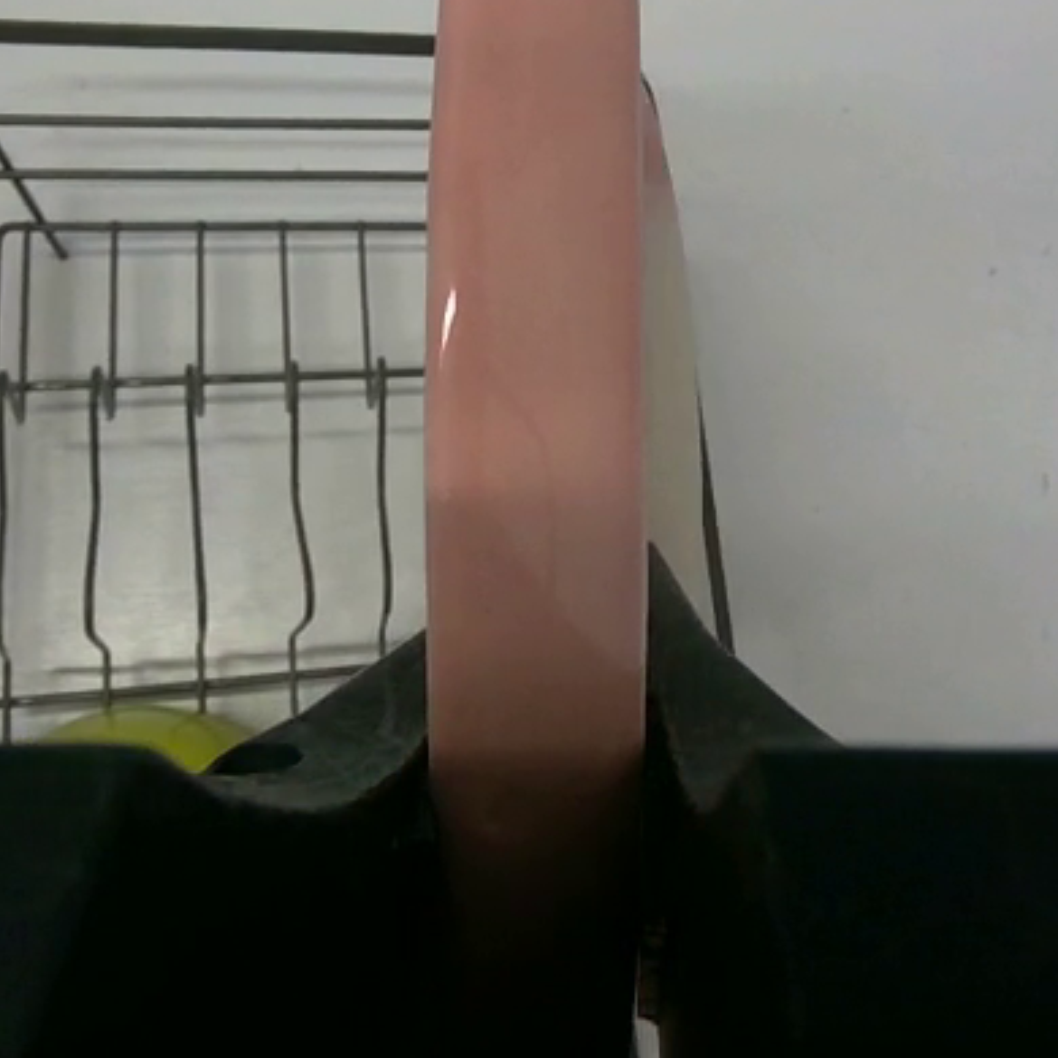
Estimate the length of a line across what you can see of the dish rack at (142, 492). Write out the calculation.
Physical size ≈ 23.1 cm
Edge pixels: (73, 715), (87, 23)
Size in the image = √((87 - 73)² + (715 - 23)²) = 692 px
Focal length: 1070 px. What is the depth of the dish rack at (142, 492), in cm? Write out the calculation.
Distance = focal length · physical size / size in the image = 1070 · 23.1 / 692 = 35.7 cm
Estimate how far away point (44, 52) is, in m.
0.432
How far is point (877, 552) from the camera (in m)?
0.454
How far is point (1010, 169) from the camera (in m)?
0.523
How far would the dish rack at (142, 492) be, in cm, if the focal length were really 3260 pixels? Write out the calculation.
Distance = focal length · physical size / size in the image = 3260 · 23.1 / 692 = 108.8 cm
